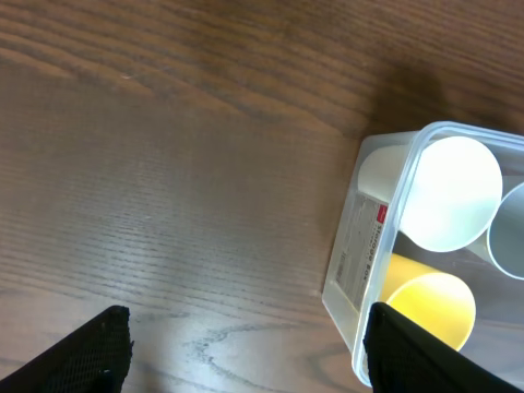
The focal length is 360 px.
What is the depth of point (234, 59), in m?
0.28
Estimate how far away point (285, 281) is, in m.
0.33
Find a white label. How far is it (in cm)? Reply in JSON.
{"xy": [367, 217], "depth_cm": 26.1}
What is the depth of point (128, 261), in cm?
30.3
